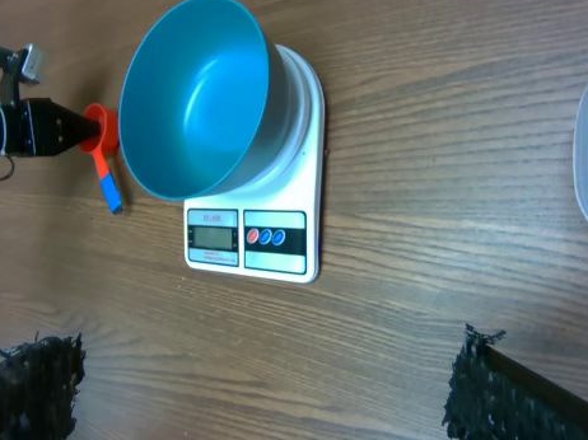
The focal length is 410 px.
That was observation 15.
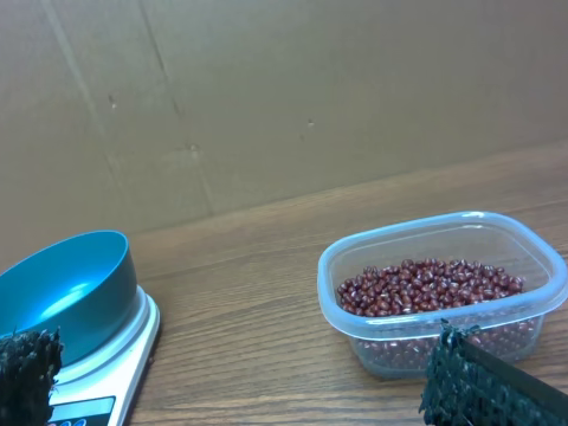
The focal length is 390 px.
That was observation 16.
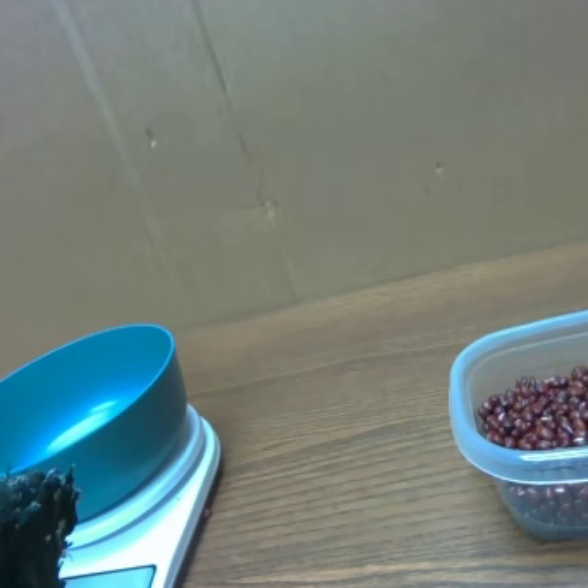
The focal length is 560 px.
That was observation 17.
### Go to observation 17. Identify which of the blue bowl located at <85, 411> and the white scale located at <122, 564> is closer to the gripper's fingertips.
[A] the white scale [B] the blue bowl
A

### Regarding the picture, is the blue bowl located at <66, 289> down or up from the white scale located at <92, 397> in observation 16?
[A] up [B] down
A

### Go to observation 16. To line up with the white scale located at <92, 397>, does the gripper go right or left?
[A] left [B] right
A

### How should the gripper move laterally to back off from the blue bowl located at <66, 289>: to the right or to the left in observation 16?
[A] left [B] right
B

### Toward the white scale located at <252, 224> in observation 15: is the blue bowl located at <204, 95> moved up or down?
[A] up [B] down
B

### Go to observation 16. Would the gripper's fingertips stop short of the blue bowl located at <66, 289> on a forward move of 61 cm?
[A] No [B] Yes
A

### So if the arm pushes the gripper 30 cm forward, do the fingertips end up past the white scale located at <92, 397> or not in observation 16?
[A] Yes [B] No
A

